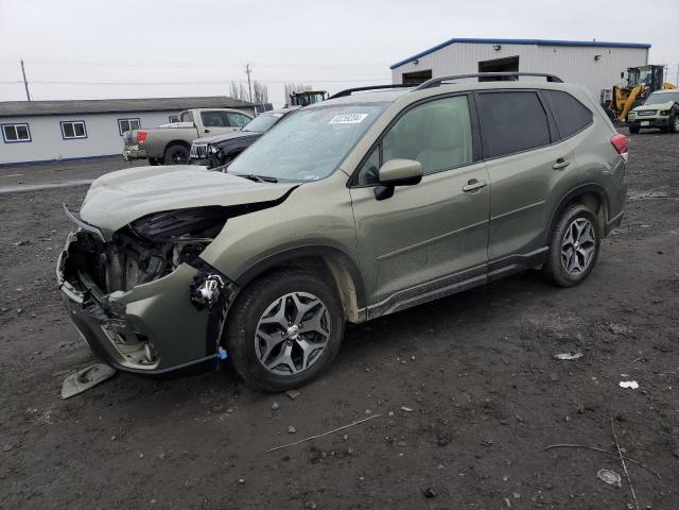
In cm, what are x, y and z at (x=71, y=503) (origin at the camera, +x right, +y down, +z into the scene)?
(-129, 119, 246)

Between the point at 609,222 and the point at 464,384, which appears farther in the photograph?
the point at 609,222

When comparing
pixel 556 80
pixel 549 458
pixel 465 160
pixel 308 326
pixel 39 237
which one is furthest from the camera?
pixel 39 237

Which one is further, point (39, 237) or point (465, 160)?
point (39, 237)

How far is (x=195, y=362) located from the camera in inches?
115

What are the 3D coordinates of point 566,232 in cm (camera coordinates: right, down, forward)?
(199, -20, 449)

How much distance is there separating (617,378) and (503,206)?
146 cm

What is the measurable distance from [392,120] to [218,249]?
1528 millimetres

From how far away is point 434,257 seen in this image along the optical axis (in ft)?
12.1

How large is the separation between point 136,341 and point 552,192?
3.40m

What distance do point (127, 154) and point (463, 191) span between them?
50.9 feet

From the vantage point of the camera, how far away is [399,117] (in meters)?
3.57

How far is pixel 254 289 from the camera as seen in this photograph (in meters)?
3.01

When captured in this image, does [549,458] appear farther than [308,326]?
No

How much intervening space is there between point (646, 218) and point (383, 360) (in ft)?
18.6

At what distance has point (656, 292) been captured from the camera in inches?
181

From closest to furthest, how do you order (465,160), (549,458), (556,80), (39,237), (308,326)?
(549,458) → (308,326) → (465,160) → (556,80) → (39,237)

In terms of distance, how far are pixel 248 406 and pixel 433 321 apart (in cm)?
177

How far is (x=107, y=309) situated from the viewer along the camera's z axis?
2838 millimetres

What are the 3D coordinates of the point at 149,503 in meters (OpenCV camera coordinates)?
(-0.91, 1.18, 2.43)

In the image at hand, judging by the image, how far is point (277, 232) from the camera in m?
3.02

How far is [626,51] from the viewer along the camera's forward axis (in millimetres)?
32500

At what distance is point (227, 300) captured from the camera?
2918 mm
